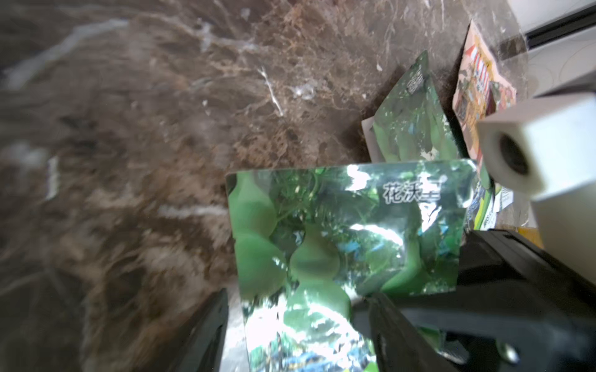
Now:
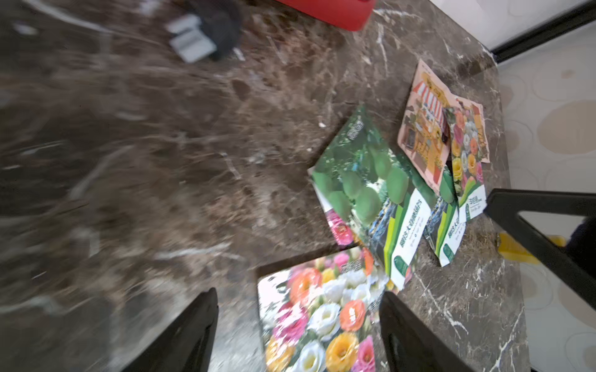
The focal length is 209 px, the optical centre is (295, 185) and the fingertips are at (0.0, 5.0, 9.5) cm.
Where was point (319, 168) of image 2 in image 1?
[378, 121]
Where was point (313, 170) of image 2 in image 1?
[371, 123]
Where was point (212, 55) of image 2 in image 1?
out of view
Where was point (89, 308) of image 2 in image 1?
[46, 289]
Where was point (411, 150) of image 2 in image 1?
[462, 122]
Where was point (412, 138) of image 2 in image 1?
[464, 107]
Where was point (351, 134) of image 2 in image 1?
[410, 86]
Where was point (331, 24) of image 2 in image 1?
out of view
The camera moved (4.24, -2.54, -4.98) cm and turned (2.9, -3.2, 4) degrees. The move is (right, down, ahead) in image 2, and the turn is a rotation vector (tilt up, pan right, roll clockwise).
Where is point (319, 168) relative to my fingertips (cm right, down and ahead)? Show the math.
Match in image 1: (378, 121)
Lens distortion: small
Corrected for the turn = (378, 121) rotated by (-2.9, 3.2, -4) degrees = (386, 125)
Parallax in x = 386 - 319 = 67 px
Pixels from centre = 386 - 295 = 91 px
Depth = (focal length * move right - pixels from centre * move ahead) / parallax = (209 * 4.24 - 91 * (-4.98)) / 67 = (886.16 - (-453.18)) / 67 = 1339.34 / 67 = 20.0 cm
Right of the camera = (x - centre x) * depth / focal length = (319 - 295) * 20.0 / 209 = 2.3 cm
Down from the camera = (y - centre y) * depth / focal length = (168 - 185) * 20.0 / 209 = -1.6 cm
Offset = (right, down, depth) - fingertips = (2.3, -1.6, 20.0) - (0.0, 5.0, 9.5) = (2.3, -6.6, 10.5) cm
Would the fingertips close on that exact spot? no
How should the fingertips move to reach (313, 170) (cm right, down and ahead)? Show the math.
Match in image 1: (371, 123)
Lens distortion: small
Corrected for the turn = (371, 123) rotated by (-2.9, 3.2, -4) degrees = (379, 128)
Parallax in x = 379 - 313 = 66 px
Pixels from centre = 379 - 295 = 84 px
Depth = (focal length * move right - pixels from centre * move ahead) / parallax = (209 * 4.24 - 84 * (-4.98)) / 66 = (886.16 - (-418.32)) / 66 = 1304.48 / 66 = 19.8 cm
Right of the camera = (x - centre x) * depth / focal length = (313 - 295) * 19.8 / 209 = 1.7 cm
Down from the camera = (y - centre y) * depth / focal length = (170 - 185) * 19.8 / 209 = -1.4 cm
Offset = (right, down, depth) - fingertips = (1.7, -1.4, 19.8) - (0.0, 5.0, 9.5) = (1.7, -6.4, 10.3) cm
Would the fingertips close on that exact spot? no
